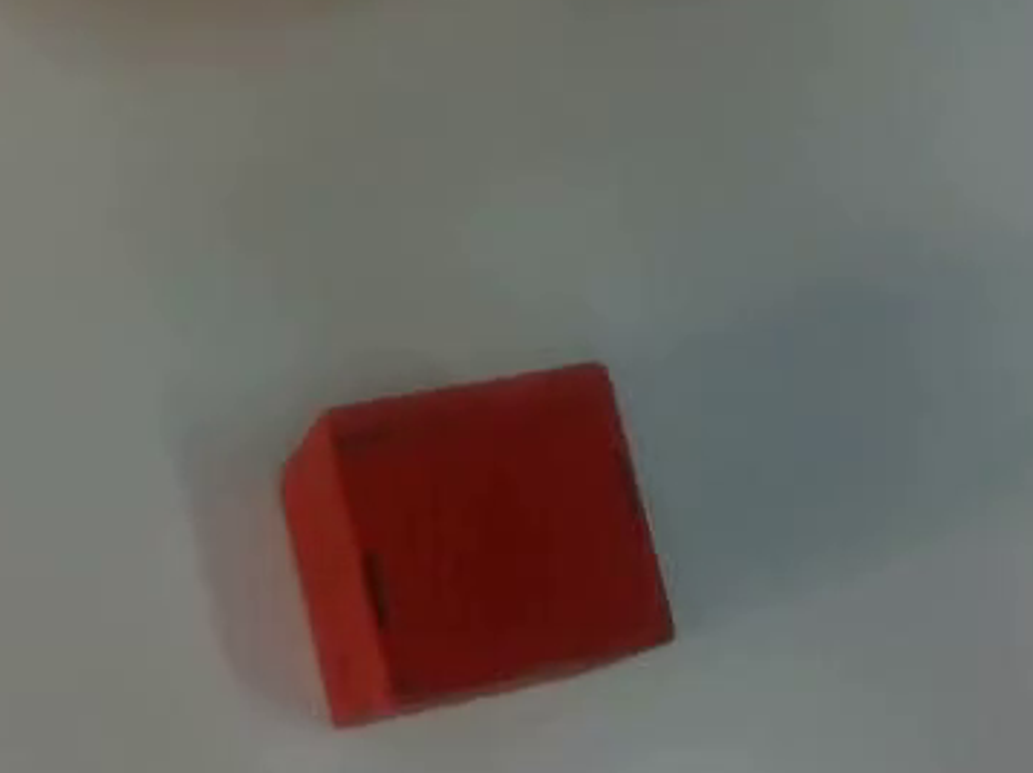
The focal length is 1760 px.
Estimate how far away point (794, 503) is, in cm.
34.5
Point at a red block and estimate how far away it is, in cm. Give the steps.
Position in the image: (466, 520)
Endpoints: (301, 576), (638, 495)
Size in the image = sqrt((638 - 301)**2 + (576 - 495)**2) = 347 px
True size ~ 6.0 cm
Depth = focal length * true size / size in the image = 1760 * 6.0 / 347 = 30.4 cm
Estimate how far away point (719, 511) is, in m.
0.341
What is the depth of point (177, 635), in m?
0.312
